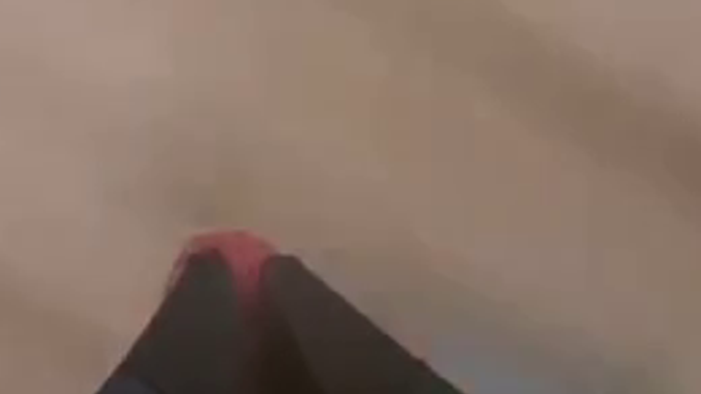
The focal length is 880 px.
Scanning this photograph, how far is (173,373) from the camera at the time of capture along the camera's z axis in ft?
0.238

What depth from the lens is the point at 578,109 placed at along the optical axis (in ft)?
0.860

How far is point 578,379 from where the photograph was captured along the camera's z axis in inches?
10.87

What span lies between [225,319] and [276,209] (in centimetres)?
17.1

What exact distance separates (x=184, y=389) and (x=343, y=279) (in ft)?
0.632

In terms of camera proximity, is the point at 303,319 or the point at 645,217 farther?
the point at 645,217

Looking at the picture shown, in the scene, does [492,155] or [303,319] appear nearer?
[303,319]

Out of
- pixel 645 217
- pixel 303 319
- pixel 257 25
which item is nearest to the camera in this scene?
pixel 303 319

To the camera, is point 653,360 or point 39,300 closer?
point 39,300

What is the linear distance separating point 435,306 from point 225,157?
7.5 centimetres

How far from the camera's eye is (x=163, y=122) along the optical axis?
24.9 cm

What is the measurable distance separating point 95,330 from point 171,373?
0.646ft

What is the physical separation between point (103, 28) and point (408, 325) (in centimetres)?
12.4

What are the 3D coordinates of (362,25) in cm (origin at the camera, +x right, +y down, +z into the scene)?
(0.3, -4.9, 25.1)

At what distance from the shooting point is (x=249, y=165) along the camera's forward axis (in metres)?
0.254

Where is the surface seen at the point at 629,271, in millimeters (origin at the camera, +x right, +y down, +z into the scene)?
(77, 20, 272)

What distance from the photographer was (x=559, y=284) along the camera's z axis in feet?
0.888

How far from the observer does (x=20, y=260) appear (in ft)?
0.826

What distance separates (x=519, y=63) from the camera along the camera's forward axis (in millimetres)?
258

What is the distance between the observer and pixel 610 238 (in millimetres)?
270

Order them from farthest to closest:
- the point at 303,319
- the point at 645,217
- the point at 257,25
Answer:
1. the point at 645,217
2. the point at 257,25
3. the point at 303,319

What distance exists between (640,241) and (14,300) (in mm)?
183

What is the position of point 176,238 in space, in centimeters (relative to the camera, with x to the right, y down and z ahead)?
(-5.2, 1.2, 25.5)
